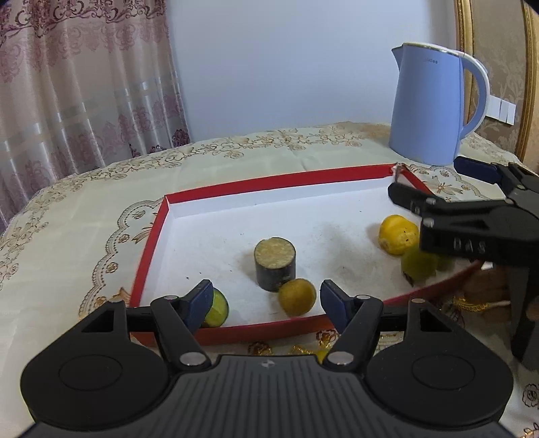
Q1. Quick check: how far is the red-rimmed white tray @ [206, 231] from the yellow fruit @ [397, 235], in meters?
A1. It's about 0.207 meters.

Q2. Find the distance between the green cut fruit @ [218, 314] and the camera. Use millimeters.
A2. 174 millimeters.

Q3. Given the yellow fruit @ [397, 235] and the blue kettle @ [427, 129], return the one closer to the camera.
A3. Closer: the yellow fruit

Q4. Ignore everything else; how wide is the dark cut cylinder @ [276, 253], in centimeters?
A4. About 3.1 centimeters.

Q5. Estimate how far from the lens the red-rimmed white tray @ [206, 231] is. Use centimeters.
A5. Its depth is about 28.5 centimeters.

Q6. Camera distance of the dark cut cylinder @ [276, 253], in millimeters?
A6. I'd estimate 203 millimeters.

